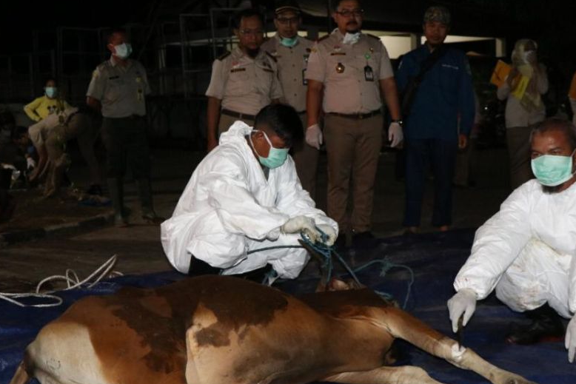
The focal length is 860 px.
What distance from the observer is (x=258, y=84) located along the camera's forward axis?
679 centimetres

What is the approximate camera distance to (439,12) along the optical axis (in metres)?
6.87

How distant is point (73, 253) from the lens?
7033 millimetres

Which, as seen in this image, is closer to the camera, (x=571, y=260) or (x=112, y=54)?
(x=571, y=260)

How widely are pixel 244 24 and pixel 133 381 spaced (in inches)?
170

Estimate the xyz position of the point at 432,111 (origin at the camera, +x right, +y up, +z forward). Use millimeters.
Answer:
(1153, 647, 6837)

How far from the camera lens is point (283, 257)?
15.4ft

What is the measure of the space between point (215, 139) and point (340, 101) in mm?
1042

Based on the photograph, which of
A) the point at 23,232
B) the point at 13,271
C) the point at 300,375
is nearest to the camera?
the point at 300,375

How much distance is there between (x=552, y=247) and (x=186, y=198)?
1.92m

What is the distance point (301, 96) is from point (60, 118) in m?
4.37

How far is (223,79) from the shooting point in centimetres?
692

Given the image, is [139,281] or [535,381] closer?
[535,381]

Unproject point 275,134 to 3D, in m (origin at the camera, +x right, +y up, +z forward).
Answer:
(-0.06, 0.29, 4.31)

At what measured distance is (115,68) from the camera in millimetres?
8196

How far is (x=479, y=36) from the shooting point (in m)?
21.4

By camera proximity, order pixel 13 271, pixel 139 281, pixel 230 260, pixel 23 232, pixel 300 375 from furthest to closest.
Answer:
pixel 23 232 → pixel 13 271 → pixel 139 281 → pixel 230 260 → pixel 300 375

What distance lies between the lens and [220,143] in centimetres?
451

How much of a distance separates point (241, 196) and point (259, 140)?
370mm

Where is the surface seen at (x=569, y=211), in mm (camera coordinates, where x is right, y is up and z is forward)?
(1307, -89, 3912)

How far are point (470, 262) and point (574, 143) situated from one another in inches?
29.3

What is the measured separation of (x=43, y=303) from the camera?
16.0 ft
